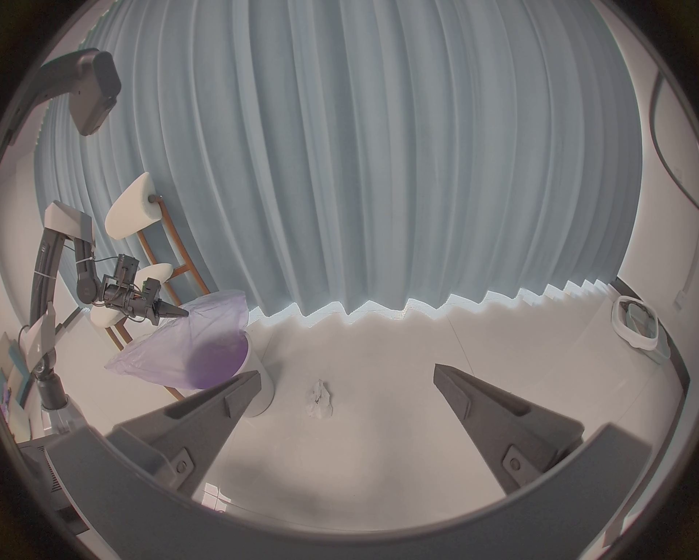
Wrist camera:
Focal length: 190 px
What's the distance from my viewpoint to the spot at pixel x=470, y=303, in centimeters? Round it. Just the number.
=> 84
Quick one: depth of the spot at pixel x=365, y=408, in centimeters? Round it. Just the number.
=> 52
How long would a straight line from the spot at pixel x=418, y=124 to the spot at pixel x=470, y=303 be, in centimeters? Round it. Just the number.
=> 81
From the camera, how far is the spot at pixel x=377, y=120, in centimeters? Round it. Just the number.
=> 44
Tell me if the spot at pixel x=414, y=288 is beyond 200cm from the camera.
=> No.
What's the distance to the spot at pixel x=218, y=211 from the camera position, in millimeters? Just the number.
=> 612
